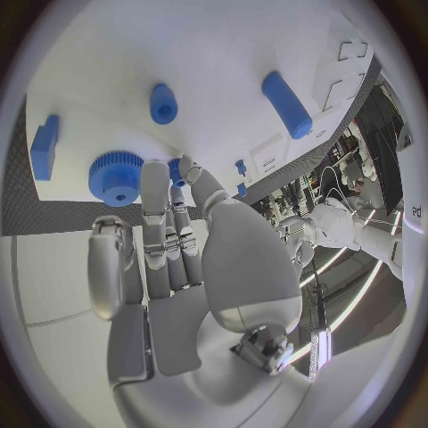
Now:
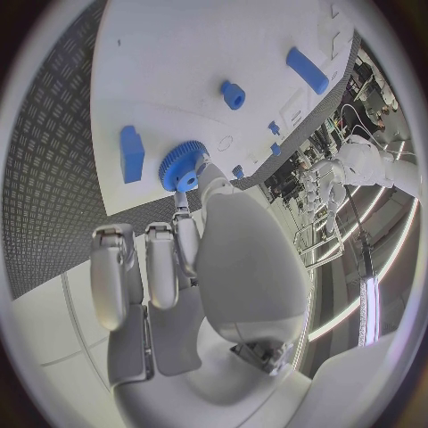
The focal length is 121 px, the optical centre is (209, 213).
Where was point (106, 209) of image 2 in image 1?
[39, 193]
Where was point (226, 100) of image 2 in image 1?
[150, 109]
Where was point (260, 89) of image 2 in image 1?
[225, 115]
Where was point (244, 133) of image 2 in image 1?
[201, 162]
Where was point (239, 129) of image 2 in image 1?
[194, 156]
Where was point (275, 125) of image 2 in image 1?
[242, 164]
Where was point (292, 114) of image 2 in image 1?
[265, 159]
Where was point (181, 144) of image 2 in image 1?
[114, 152]
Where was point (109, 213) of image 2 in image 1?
[42, 198]
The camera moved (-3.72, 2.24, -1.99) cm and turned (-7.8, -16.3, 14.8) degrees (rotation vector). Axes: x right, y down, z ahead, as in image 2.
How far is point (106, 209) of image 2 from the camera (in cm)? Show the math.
Match in image 1: (39, 193)
Lens distortion: too large to triangulate
Depth ≈ 11.6 cm
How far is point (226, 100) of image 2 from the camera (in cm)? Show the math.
Match in image 1: (150, 109)
Lens distortion: too large to triangulate
Depth ≈ 6.8 cm
